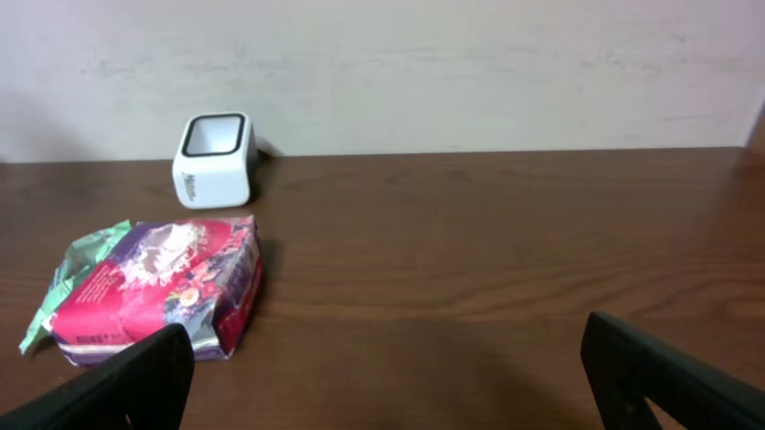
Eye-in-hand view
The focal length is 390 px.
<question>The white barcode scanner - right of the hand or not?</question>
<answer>No.</answer>
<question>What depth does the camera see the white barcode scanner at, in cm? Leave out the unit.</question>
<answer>46.4</answer>
